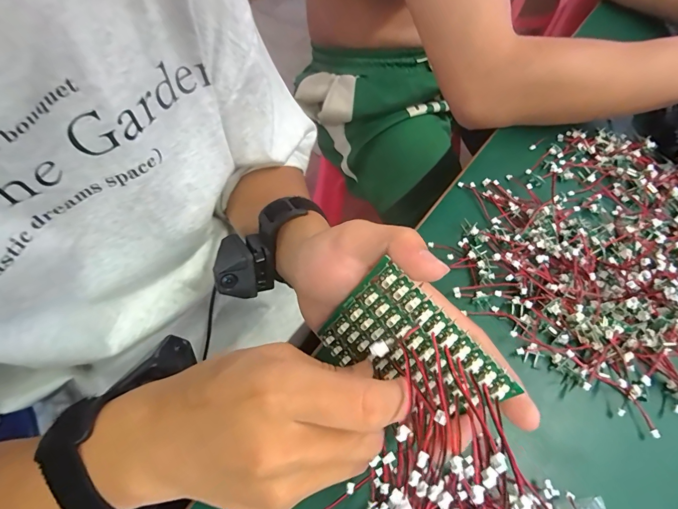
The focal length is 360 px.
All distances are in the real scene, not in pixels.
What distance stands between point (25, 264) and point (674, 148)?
1.818 ft

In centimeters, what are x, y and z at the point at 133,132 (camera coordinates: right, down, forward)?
(-12.4, -7.4, 21.8)

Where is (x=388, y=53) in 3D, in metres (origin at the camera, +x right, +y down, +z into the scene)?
(0.083, -0.342, 0.611)

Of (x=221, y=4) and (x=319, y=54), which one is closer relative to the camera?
(x=221, y=4)

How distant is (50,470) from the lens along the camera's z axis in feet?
0.573

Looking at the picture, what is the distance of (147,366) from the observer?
0.706ft

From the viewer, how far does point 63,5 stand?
0.172m

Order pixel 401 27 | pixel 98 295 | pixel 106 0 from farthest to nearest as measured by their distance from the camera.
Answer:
pixel 401 27
pixel 98 295
pixel 106 0

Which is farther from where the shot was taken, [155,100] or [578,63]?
[578,63]

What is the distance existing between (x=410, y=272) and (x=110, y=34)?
200 millimetres

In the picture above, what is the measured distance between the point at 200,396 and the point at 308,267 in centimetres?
8.7

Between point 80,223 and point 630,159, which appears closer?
point 80,223

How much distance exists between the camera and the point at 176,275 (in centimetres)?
34.8

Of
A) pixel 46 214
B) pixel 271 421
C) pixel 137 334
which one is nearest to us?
pixel 271 421

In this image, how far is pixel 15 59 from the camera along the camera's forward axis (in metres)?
0.164

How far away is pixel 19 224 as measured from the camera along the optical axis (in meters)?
0.209

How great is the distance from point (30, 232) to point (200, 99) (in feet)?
0.441

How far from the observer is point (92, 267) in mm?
262

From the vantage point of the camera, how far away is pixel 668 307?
0.900ft

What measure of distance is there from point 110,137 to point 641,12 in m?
0.702

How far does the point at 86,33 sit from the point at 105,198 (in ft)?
0.318

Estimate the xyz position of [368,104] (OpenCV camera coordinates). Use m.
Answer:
(0.049, -0.252, 0.604)

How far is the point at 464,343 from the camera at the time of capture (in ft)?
0.524
